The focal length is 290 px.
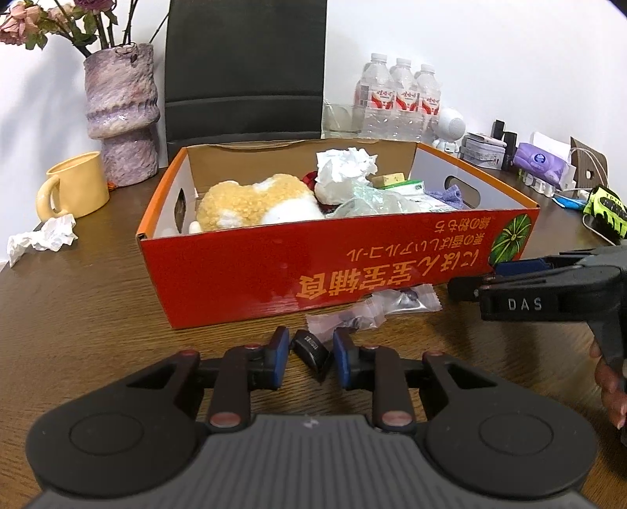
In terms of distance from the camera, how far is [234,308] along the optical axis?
0.18 meters

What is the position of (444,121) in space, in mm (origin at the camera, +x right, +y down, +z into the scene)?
(303, -322, 566)

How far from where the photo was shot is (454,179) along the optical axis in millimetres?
333

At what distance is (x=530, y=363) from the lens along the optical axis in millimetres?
158

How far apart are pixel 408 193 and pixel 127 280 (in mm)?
284

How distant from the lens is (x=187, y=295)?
16.1 cm

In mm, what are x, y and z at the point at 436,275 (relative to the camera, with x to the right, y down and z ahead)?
(98, 11, 216)

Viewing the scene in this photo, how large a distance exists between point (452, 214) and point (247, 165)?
0.840 feet

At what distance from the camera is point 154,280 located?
14.8 centimetres

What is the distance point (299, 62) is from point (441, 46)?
403 millimetres

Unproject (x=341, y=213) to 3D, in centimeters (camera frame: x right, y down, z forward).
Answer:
(2.2, -3.5, 21.5)

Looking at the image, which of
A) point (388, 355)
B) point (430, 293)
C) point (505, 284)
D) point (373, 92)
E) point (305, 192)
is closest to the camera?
point (388, 355)

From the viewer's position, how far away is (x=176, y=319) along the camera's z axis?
0.558 feet

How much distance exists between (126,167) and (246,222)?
32.8cm

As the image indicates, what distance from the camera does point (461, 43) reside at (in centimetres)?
50.5

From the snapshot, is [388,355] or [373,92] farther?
[373,92]

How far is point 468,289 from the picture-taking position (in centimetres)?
18.4

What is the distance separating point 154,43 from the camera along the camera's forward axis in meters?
0.36

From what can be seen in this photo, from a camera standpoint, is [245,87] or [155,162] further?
[155,162]

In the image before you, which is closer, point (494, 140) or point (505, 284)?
point (505, 284)

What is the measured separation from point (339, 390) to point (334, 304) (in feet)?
0.22

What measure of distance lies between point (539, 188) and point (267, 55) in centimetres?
64.7

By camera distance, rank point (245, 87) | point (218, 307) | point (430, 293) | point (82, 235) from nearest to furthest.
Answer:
point (218, 307), point (430, 293), point (82, 235), point (245, 87)
